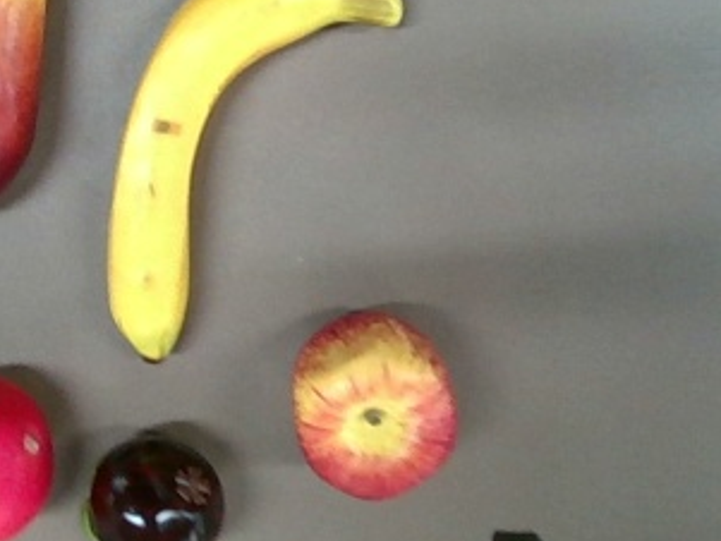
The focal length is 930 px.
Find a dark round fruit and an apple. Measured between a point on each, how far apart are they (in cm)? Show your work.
Dark round fruit: pixel (156, 494), depth: about 39.0 cm
Apple: pixel (374, 408), depth: about 36.4 cm
Offset across the image: about 9.8 cm
Depth offset = 39.0 - 36.4 = 2.6 cm
Distance = sqrt(offset across the image^2 + depth offset^2) = sqrt(9.8^2 + 2.6^2) = 10.1 cm
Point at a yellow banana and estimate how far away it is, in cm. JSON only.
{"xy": [269, 3], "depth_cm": 37.3}
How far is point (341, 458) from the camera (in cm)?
36.8
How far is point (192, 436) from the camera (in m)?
0.438
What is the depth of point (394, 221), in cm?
41.8
